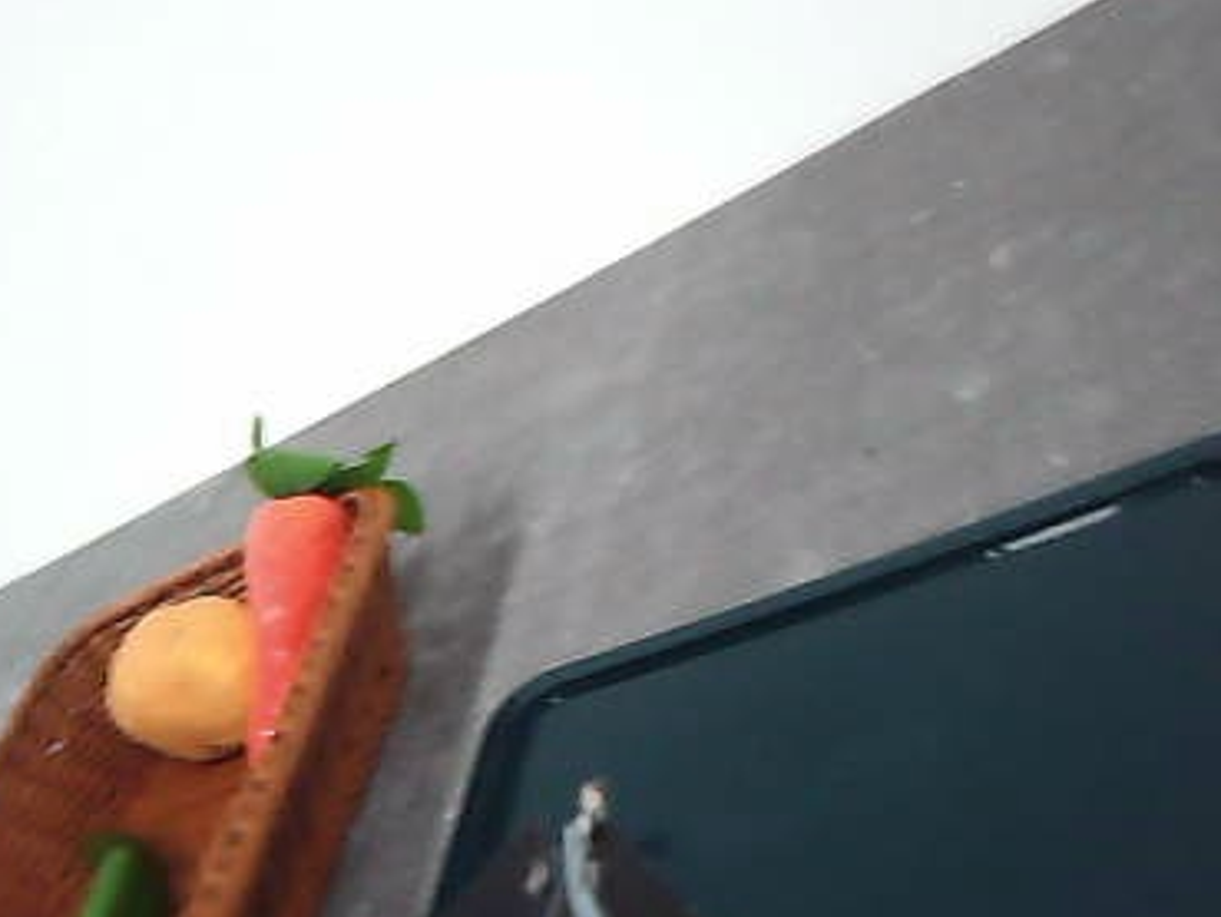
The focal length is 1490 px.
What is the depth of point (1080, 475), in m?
0.433
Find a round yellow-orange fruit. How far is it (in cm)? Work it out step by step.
Position in the image: (183, 667)
Opposite edges: (180, 604), (180, 756)
Size in pixels = 756 − 604 = 152 px
Actual size ≈ 5.9 cm
Depth = focal length × actual size / size in pixels = 1490 × 5.9 / 152 = 57.8 cm
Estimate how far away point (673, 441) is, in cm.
59.6
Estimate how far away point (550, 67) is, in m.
0.720
